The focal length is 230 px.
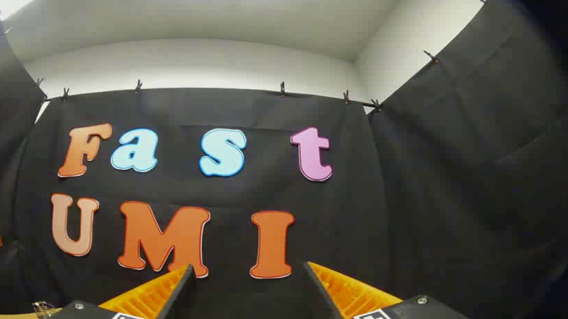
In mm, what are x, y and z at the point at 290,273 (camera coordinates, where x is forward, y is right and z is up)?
(649, 34, -408)

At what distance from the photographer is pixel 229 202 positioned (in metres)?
0.696

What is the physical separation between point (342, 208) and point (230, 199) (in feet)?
1.304

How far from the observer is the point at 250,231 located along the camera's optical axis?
2.214ft

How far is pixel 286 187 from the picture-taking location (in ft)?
2.525

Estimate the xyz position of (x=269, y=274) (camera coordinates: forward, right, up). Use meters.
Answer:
(0.631, -0.032, -0.406)

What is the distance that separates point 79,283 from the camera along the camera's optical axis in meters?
0.462

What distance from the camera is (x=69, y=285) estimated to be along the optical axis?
0.438 meters

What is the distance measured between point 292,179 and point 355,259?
0.400 m

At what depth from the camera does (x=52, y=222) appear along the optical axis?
19.37 inches

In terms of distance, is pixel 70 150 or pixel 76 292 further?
pixel 70 150

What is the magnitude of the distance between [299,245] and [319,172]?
0.298 meters

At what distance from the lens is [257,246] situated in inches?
26.04

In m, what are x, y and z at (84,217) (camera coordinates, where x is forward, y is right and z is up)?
(0.570, -0.727, -0.221)

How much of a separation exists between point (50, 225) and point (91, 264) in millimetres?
266

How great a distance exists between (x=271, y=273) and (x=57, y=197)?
2.916ft

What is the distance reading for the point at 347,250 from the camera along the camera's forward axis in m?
0.724

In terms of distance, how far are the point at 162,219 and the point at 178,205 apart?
74 millimetres

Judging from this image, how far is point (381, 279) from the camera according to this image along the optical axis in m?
0.704
